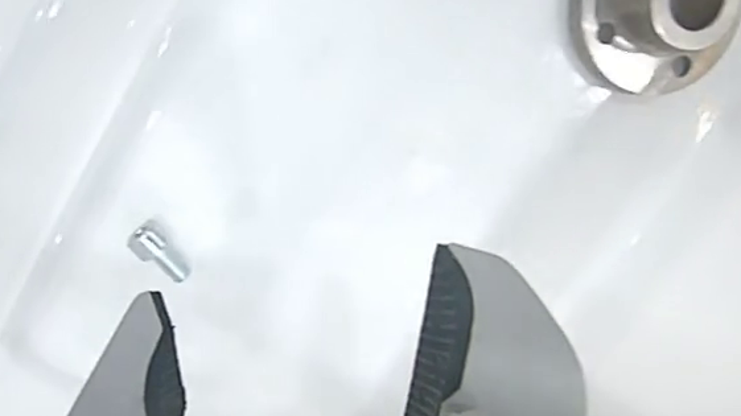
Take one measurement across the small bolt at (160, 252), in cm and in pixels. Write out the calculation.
Real size: about 2.4 cm
Opposite edges: (136, 228), (186, 278)
Size in pixels = sqrt((186 - 136)^2 + (278 - 228)^2) = 71 px
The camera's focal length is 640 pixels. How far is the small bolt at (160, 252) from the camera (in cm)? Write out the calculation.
Depth = focal length * real size / size in pixels = 640 * 2.4 / 71 = 21.6 cm
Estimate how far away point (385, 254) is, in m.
0.226
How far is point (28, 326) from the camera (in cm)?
22.0
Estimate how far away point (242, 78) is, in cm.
20.1
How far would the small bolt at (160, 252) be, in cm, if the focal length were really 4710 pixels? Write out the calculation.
Depth = focal length * real size / size in pixels = 4710 * 2.4 / 71 = 159.2 cm
